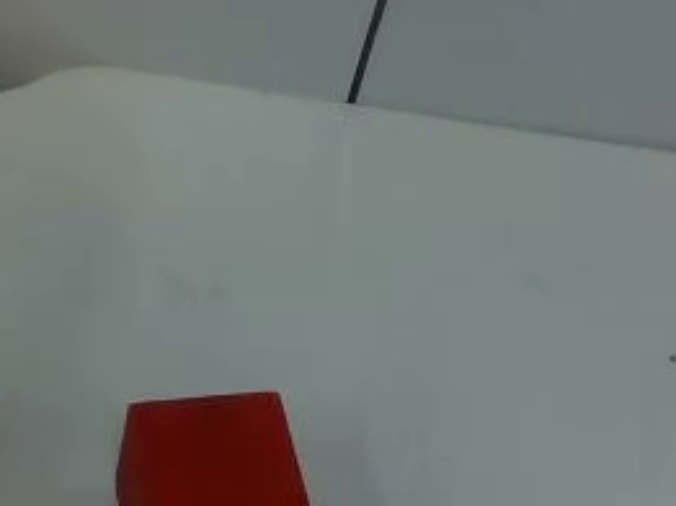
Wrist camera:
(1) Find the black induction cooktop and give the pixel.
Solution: I don't see the black induction cooktop anywhere in the frame.
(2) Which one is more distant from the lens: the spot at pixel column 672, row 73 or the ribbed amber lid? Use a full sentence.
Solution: I can't find the ribbed amber lid in this picture.
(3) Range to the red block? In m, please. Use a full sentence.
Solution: The camera sees the red block at a depth of 0.471 metres.
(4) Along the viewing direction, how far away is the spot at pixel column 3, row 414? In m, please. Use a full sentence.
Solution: The range from the camera to the spot at pixel column 3, row 414 is 0.535 metres.
